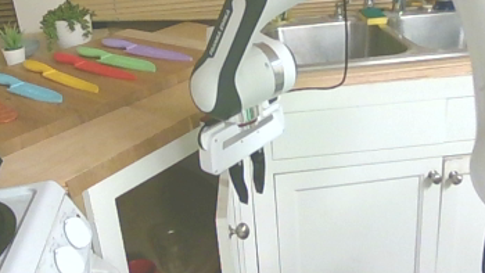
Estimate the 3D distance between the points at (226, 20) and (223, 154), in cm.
29.4
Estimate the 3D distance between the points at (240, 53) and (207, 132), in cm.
22.9
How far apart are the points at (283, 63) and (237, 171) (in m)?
0.250
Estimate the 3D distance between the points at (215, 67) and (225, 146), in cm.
21.3
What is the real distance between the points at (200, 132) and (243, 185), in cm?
15.6
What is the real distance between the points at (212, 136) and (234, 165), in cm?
9.3
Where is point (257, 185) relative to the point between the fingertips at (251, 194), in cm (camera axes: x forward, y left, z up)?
0.1, -1.1, 1.9
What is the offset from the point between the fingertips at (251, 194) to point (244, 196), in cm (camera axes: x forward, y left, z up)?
-2.3, 1.3, 0.2
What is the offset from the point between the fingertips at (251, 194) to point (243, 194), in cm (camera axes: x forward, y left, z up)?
-2.3, 1.6, 0.4
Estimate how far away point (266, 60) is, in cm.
85.6
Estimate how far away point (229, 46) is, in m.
0.768
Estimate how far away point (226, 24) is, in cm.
76.0
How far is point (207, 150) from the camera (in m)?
0.943
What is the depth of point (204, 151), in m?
0.949
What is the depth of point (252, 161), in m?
1.048
